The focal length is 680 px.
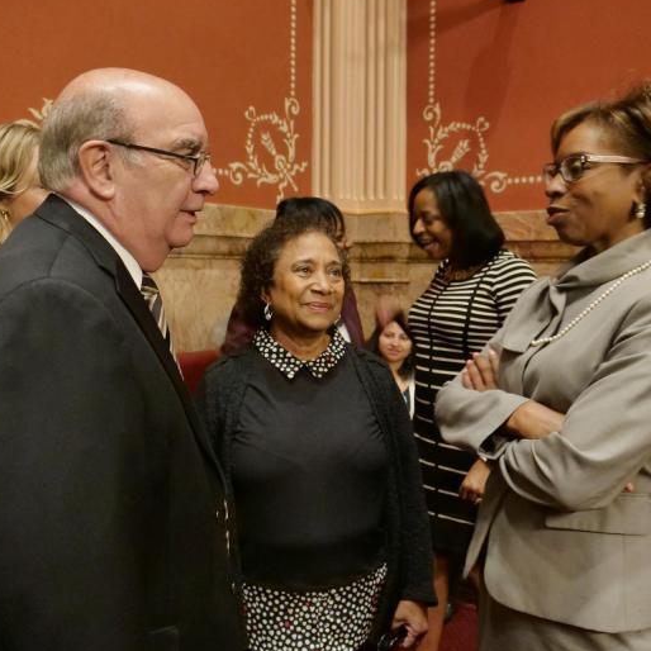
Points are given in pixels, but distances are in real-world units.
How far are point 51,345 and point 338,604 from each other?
106 centimetres

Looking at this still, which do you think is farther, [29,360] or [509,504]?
[509,504]

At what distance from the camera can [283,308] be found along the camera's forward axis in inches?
69.2

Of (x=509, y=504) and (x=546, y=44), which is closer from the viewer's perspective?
(x=509, y=504)

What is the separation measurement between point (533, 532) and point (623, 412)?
31cm

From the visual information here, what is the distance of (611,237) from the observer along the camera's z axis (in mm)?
1375

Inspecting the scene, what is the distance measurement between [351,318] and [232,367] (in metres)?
0.93

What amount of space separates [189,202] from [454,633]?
240 cm

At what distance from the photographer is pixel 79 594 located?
783 mm

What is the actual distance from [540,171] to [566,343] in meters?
2.33

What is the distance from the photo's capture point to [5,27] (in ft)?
7.61

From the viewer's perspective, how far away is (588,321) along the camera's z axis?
1320mm

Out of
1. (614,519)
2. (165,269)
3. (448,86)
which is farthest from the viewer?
(448,86)

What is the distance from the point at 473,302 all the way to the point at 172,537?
157cm

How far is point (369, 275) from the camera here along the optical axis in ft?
12.6

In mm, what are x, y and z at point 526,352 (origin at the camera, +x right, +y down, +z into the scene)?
(418, 56, 1429)

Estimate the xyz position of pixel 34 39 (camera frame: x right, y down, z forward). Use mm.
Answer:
(-1039, -1021, 2412)

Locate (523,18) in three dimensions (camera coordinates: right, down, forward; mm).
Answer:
(985, -1527, 3364)

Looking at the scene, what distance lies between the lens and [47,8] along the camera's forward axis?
244 centimetres

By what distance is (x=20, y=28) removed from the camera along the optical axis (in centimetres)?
236

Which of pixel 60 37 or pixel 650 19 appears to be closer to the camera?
pixel 60 37

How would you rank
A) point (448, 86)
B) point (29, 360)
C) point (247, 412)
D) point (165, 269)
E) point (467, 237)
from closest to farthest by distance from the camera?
point (29, 360) < point (247, 412) < point (467, 237) < point (165, 269) < point (448, 86)

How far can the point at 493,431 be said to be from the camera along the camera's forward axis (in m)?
1.35
